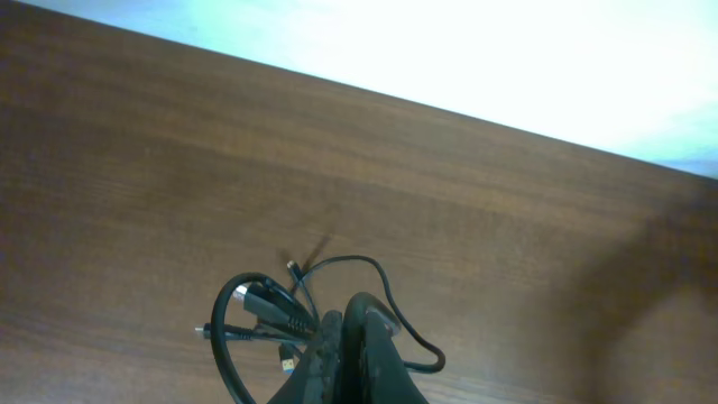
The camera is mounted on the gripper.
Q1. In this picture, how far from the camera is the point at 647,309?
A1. Close to 0.547m.

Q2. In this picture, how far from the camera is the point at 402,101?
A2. Close to 0.565m.

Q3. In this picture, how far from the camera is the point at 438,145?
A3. Close to 0.557m.

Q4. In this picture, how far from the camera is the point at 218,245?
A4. Close to 0.465m.

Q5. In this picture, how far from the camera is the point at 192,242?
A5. Close to 0.460m.

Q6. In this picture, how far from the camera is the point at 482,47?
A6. Close to 0.436m.

